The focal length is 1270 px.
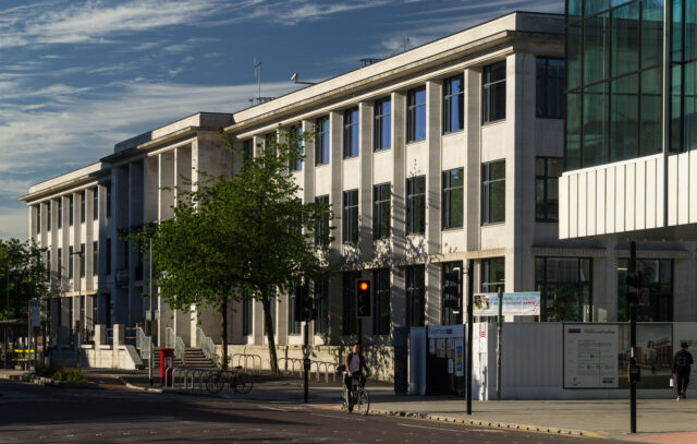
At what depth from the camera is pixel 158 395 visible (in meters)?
42.4

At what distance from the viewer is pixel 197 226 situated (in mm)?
55312

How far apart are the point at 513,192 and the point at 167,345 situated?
30.8m

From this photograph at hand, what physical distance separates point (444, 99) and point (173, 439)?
32.3 metres

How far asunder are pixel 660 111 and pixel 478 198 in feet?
59.4

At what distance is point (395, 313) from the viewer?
5519 centimetres

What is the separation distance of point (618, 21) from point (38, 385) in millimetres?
27476

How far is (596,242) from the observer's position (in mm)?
47938

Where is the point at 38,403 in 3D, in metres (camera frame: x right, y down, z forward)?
(-8.64, 5.04, 35.28)

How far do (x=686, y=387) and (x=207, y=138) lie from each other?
39750mm

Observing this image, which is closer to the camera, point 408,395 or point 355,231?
point 408,395

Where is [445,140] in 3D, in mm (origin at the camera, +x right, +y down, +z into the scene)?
(4008, -3359, 52031)

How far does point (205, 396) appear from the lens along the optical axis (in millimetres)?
41531

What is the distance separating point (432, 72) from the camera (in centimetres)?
5244

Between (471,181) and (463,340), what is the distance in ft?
46.4

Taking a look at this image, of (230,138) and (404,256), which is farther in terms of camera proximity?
(230,138)

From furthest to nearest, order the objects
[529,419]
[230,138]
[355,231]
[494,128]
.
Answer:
[230,138] → [355,231] → [494,128] → [529,419]

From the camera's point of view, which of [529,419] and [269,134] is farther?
[269,134]

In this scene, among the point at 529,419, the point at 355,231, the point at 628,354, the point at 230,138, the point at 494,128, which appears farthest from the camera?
the point at 230,138

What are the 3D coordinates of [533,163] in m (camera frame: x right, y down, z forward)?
(6.92, -2.20, 47.41)

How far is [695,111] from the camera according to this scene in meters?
31.3

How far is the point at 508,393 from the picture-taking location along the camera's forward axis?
37.2m

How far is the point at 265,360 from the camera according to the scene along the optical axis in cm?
6400
